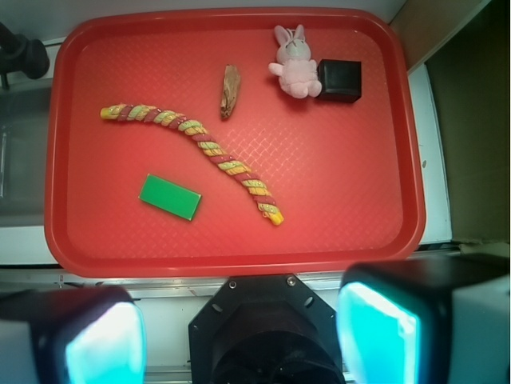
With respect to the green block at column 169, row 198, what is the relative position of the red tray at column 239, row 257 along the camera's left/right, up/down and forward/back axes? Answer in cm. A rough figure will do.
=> right by 7 centimetres, down by 6 centimetres, forward by 1 centimetre
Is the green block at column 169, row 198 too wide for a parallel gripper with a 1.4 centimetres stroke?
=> yes
